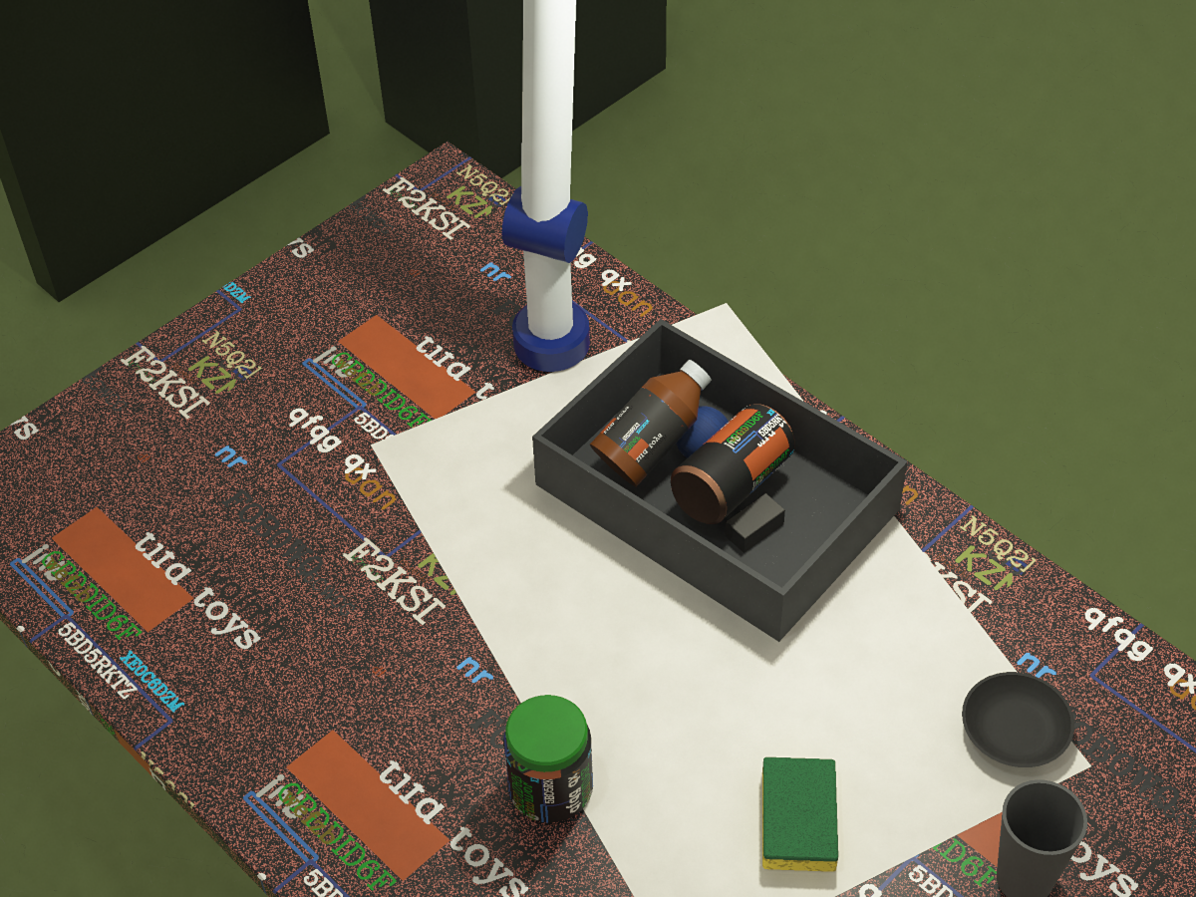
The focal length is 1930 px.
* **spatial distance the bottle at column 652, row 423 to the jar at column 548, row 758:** 0.38 m
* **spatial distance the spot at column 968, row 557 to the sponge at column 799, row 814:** 0.34 m
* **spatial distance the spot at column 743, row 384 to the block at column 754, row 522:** 0.15 m
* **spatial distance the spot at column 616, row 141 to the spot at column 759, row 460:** 1.75 m
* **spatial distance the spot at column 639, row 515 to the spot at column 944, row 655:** 0.31 m
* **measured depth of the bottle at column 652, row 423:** 1.85 m
